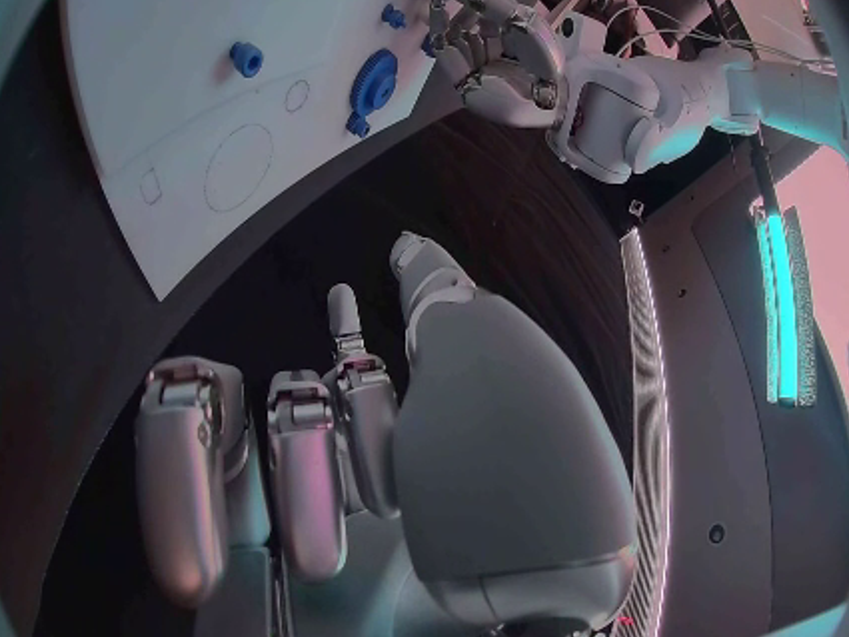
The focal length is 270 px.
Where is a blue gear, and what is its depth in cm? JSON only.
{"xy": [374, 86], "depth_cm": 22.0}
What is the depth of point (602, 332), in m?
1.390
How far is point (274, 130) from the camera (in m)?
0.168
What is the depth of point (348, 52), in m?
0.171
